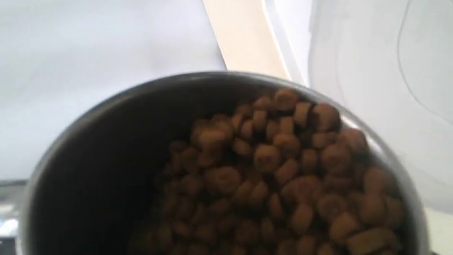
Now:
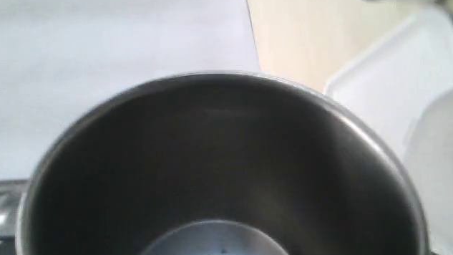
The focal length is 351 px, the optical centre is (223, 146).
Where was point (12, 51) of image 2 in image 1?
out of view
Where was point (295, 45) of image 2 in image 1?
out of view
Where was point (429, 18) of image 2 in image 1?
out of view
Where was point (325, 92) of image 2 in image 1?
out of view
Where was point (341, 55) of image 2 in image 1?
out of view
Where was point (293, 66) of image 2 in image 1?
out of view
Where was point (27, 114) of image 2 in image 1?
out of view
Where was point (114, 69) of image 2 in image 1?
[18, 15]
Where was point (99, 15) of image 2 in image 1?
out of view
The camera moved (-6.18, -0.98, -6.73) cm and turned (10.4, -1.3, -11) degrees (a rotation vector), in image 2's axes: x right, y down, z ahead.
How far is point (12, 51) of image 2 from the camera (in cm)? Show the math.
Match in image 1: out of view, so can't triangulate
Depth by eye ≈ 57.7 cm
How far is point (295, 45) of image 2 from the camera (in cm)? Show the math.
Match in image 1: out of view, so can't triangulate
Depth by eye ≈ 56.2 cm
